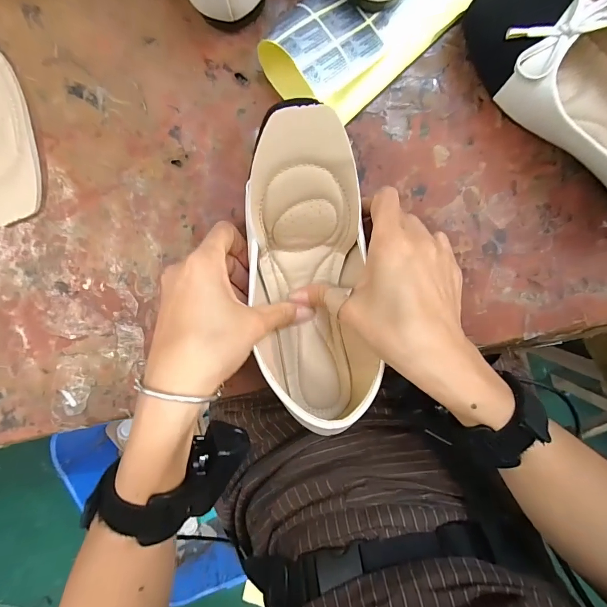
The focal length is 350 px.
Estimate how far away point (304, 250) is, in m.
0.236
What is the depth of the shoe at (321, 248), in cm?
25.4
